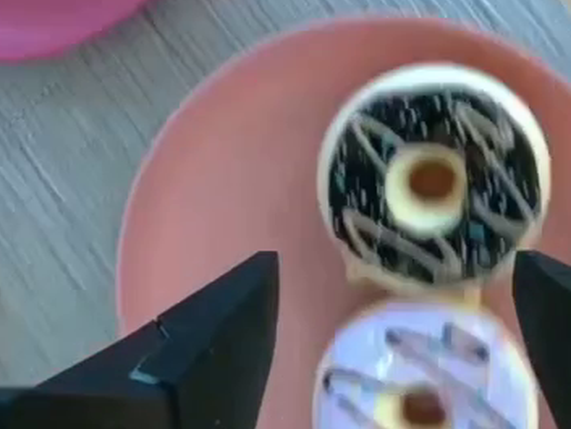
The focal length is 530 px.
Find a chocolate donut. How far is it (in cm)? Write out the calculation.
Pixel: (434, 193)
Endpoints: (319, 178), (547, 178)
Span in pixels = 547 - 319 = 228 px
True span ≈ 7.7 cm
Depth = focal length * true span / span in pixels = 530 * 7.7 / 228 = 17.9 cm
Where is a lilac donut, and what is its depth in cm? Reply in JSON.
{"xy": [424, 403], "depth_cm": 18.0}
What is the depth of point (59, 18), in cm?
22.4
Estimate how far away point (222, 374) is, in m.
0.071
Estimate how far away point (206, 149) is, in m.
0.203
